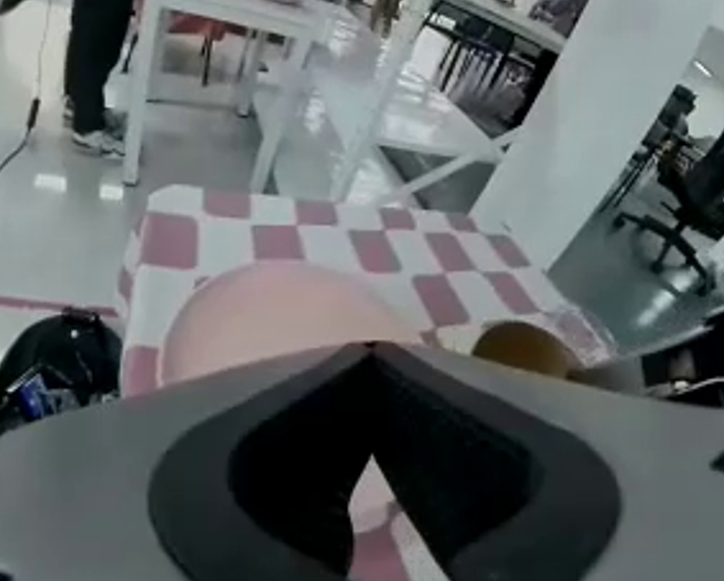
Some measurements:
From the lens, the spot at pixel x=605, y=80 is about 0.71 metres away.
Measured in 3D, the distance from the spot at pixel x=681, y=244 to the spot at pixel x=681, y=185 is 0.39 metres.
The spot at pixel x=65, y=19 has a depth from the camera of 1.85 metres.
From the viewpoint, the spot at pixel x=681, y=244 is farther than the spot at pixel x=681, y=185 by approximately 0.24 metres.
